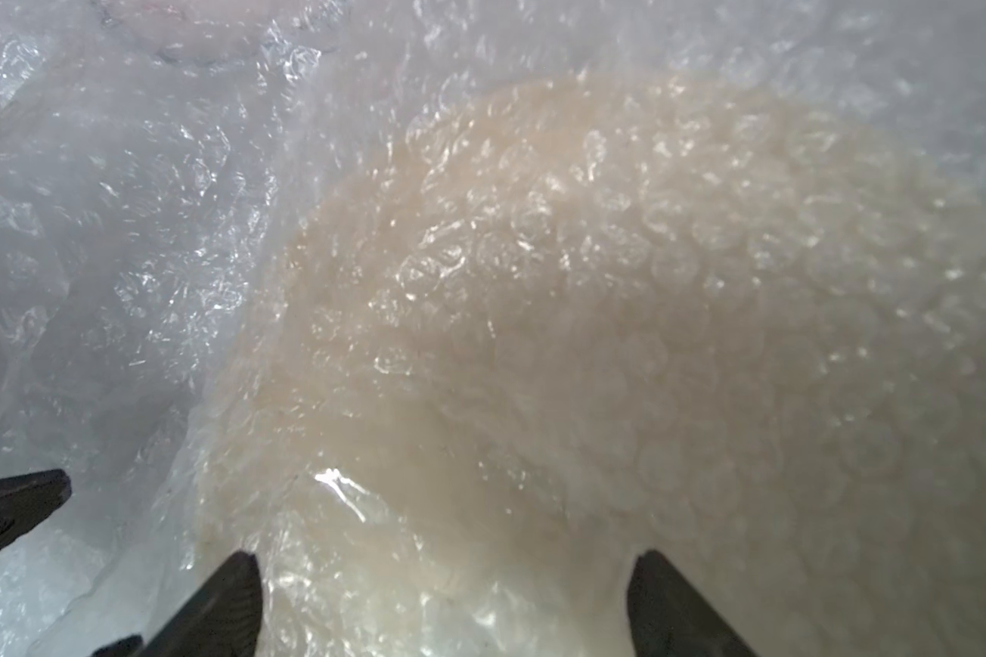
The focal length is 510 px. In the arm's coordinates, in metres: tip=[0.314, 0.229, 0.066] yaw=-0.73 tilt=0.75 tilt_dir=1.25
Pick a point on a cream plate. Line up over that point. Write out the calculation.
Cream plate: at (666, 310)
Going straight down, the gripper lands at: (510, 522)
Gap right in the image ~ 0.044 m
Gap up in the image ~ 0.053 m
Image right, in the arm's axes = (cos(yaw), sin(yaw)) = (cos(-0.73), sin(-0.73)) = (0.745, -0.667)
Image up, in the arm's axes = (-sin(yaw), cos(yaw)) = (0.667, 0.745)
Move = gap right * image right + gap up * image up = 0.044 * (0.745, -0.667) + 0.053 * (0.667, 0.745) = (0.068, 0.010) m
New position = tip + move = (0.314, 0.229) + (0.068, 0.010) = (0.382, 0.239) m
Length of the move = sqrt(0.068**2 + 0.010**2) = 0.069 m
Lined up already (within 0.02 m)? 0.069 >= 0.02, so no
